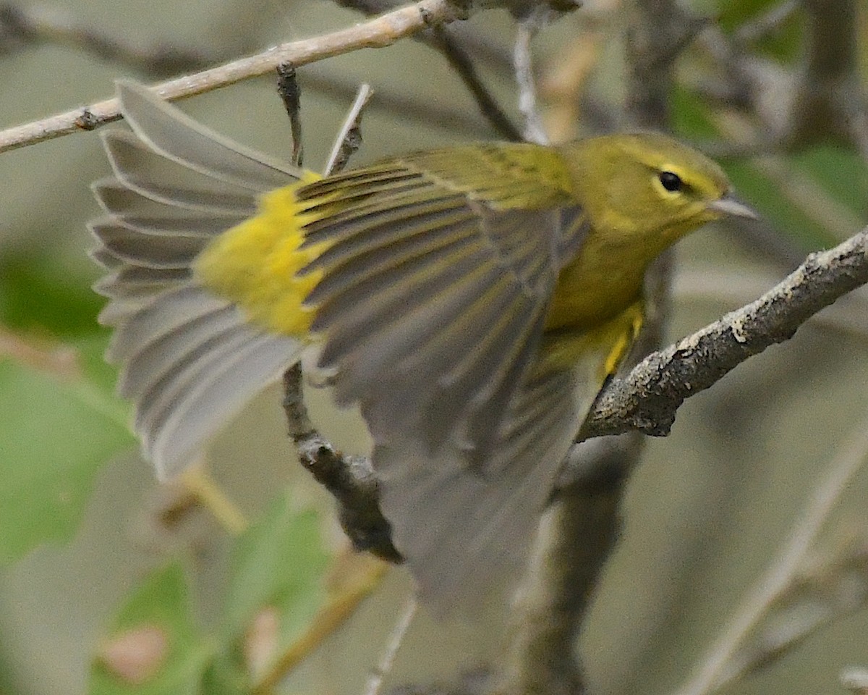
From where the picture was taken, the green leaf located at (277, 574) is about 39.5 cm away.
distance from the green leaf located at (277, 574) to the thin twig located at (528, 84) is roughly 10.8 cm
